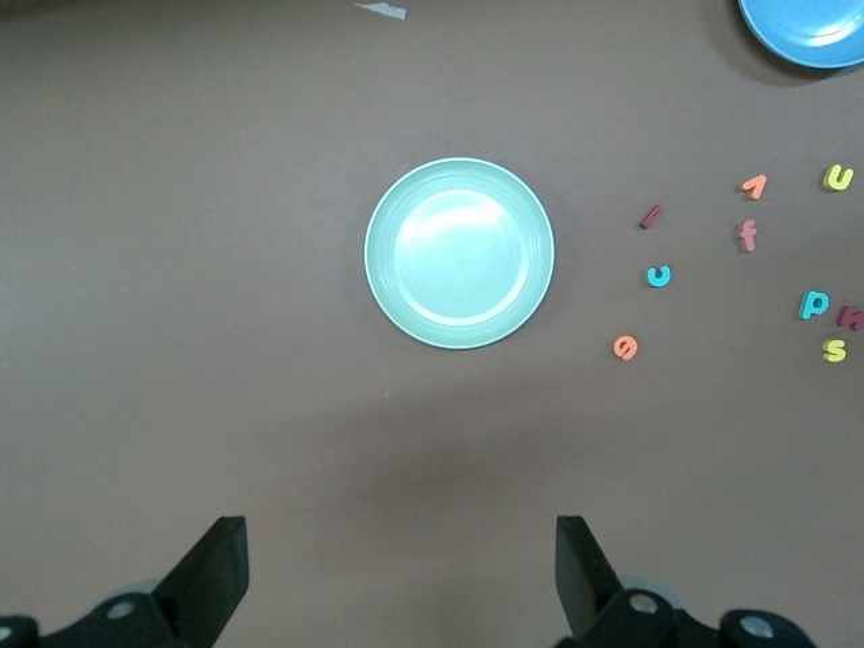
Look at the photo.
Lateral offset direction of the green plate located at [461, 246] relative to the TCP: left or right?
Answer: In this image, the green plate located at [461, 246] sits on the gripper's right.
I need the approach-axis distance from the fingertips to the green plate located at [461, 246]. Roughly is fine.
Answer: Along the tool axis, the green plate located at [461, 246] sits beyond the tool tip by 16in.
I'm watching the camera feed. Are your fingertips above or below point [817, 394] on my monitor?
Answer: In the frame, the fingertips are below point [817, 394].
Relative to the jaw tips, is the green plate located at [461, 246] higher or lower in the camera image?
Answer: The green plate located at [461, 246] is higher in the camera image.
